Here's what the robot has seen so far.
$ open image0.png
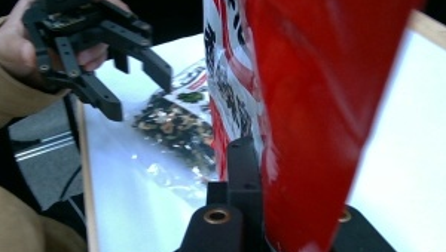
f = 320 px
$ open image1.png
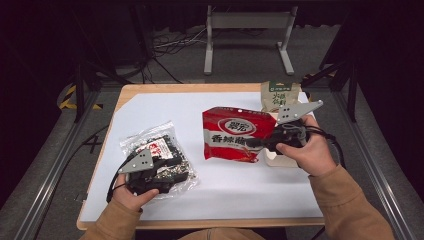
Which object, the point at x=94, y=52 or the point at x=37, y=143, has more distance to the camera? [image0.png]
My answer is the point at x=37, y=143.
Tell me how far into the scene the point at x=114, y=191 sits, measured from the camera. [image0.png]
I'd say 0.359 metres.
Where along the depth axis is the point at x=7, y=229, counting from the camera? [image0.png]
About 0.288 metres.
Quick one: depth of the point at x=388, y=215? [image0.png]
That's 0.295 metres.
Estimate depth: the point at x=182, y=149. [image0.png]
Approximately 0.366 metres.
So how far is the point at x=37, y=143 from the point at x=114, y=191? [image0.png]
Close to 1.297 metres.
